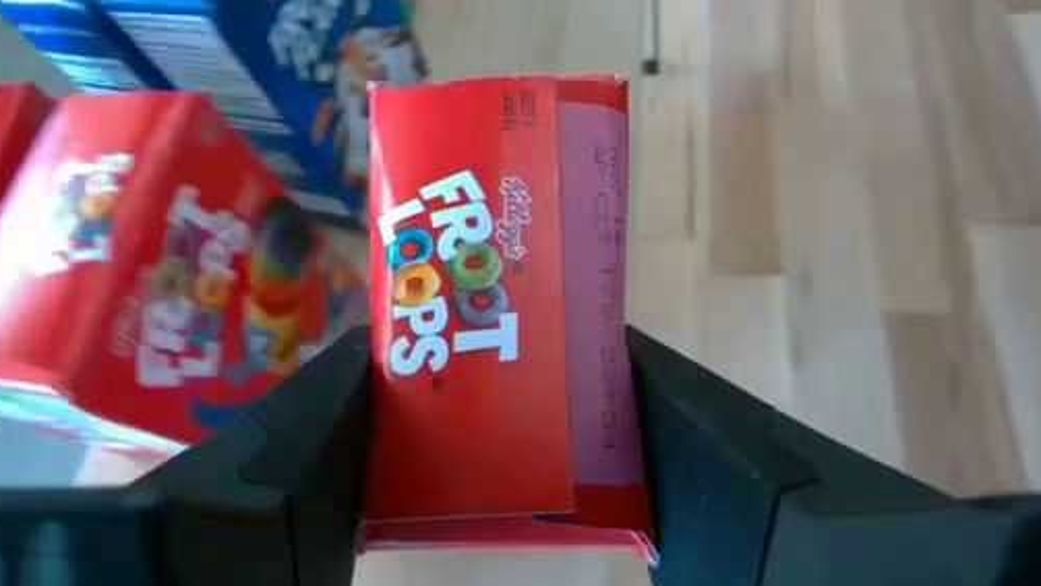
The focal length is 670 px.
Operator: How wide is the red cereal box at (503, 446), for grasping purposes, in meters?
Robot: roughly 0.034 meters
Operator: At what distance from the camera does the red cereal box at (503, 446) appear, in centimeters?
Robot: roughly 8.4 centimeters
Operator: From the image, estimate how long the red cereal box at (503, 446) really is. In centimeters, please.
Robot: roughly 6.4 centimeters
